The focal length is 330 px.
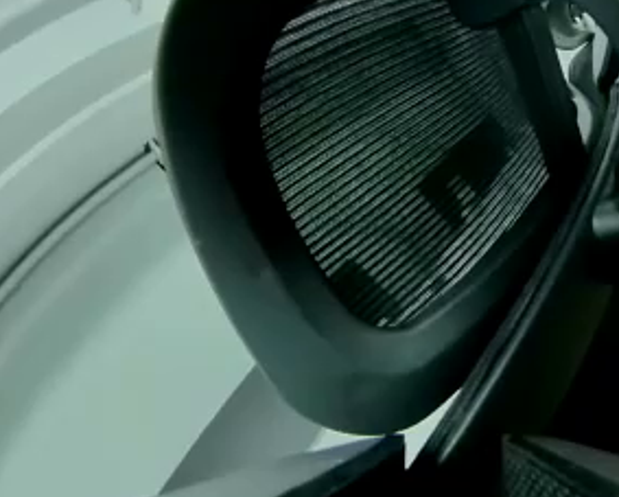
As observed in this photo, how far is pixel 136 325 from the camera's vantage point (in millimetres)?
1073

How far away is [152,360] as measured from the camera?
3.454ft

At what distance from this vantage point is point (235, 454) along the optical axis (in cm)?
74.3

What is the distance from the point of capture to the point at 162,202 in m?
1.200

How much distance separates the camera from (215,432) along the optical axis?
0.749m

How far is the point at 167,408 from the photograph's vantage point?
1015 mm

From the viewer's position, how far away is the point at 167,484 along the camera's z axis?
68.9 centimetres

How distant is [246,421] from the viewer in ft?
2.537
